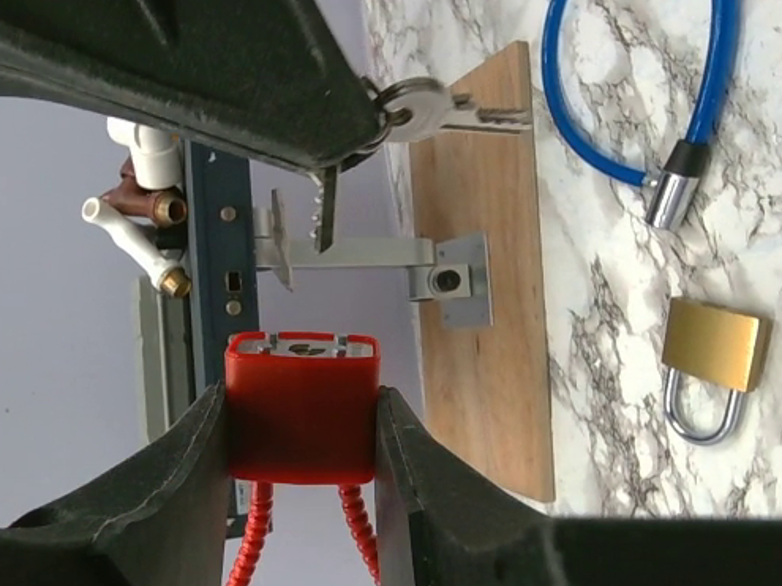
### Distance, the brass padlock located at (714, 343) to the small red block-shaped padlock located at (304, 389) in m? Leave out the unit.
0.385

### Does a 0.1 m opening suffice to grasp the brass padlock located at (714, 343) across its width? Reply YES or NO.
YES

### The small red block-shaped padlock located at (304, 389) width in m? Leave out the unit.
0.031

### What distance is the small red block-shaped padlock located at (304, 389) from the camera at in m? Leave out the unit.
0.131

